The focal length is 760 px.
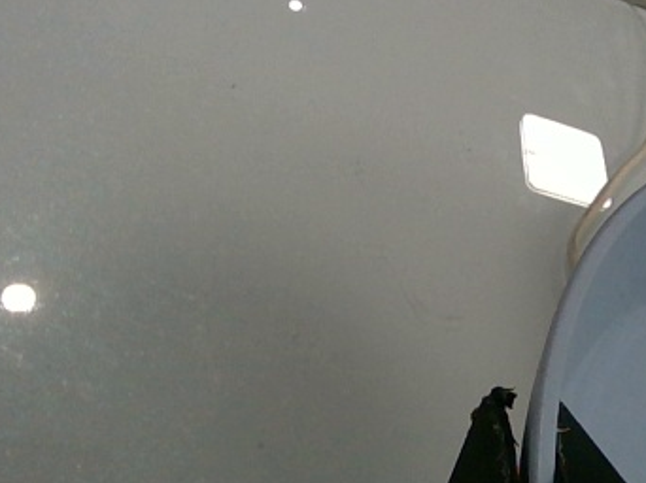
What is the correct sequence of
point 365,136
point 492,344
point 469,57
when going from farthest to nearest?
point 469,57
point 365,136
point 492,344

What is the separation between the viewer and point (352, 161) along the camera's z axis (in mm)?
465

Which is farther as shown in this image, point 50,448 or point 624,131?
point 624,131

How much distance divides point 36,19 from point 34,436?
244mm

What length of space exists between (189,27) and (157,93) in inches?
2.57

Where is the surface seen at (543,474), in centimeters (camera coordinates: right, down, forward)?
(2.4, 2.5, 7.9)

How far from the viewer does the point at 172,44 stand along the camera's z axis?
1.545 feet

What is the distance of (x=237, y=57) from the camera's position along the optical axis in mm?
483

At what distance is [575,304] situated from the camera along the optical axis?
3.83 inches

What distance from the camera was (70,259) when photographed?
0.368 meters

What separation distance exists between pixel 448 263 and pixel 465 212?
0.046m

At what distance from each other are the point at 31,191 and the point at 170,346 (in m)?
0.102

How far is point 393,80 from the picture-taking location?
0.522 m

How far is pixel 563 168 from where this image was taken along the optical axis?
1.738ft

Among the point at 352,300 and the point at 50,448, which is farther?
the point at 352,300

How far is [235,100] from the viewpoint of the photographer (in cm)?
46.1

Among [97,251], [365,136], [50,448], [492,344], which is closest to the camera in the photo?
[50,448]

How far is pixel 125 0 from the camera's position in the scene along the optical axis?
18.86 inches

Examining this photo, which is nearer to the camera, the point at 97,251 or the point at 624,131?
the point at 97,251

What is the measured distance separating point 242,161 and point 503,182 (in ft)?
0.584

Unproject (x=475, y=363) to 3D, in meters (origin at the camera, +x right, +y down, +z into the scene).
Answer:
(0.084, 0.067, 0.409)

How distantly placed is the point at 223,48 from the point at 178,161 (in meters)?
0.101

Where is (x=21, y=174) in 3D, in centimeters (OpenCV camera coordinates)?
(-14.3, -3.2, 38.5)
